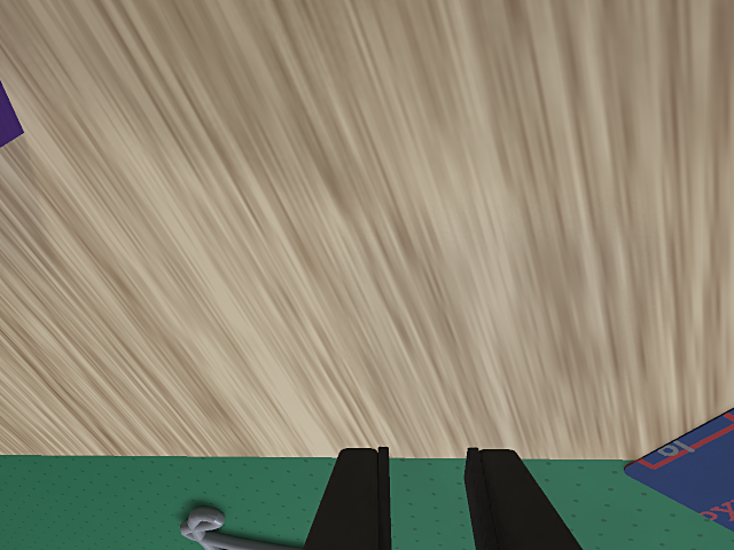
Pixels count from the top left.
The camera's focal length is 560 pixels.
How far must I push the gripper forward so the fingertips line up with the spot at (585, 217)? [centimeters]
3.5 centimeters

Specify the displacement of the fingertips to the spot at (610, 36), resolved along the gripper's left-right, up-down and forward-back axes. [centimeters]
3.0 centimeters right, 6.9 centimeters up and 3.0 centimeters forward

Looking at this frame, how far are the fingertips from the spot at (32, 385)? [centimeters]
18.7 centimeters

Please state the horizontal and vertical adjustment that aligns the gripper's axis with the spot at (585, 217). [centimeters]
3.4 centimeters right and 3.4 centimeters up

